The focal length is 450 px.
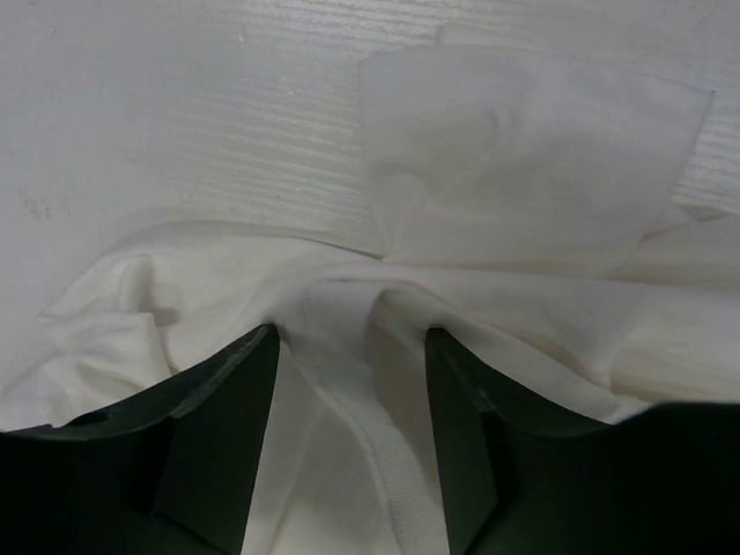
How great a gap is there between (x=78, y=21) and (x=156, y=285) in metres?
0.095

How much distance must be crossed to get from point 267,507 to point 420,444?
70mm

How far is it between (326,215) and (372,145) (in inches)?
1.19

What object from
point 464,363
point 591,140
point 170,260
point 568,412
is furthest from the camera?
point 170,260

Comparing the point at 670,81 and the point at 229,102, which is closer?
the point at 670,81

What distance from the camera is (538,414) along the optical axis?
0.248 ft

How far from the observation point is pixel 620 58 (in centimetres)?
13.0

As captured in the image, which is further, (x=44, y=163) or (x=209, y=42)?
(x=44, y=163)

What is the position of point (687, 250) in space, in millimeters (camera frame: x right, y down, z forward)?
(95, -10, 131)

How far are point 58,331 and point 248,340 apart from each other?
0.113 m

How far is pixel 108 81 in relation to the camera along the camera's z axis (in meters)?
0.156

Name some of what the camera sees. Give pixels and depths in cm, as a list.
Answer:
- t-shirt (520,150): 13.0 cm

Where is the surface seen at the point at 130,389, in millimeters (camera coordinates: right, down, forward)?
(-91, 40, 173)

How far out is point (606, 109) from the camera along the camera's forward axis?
0.127 m

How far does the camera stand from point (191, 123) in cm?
15.7

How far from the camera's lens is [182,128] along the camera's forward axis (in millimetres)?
158

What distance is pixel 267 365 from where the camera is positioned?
0.140m

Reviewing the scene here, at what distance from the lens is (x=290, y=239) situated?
167mm
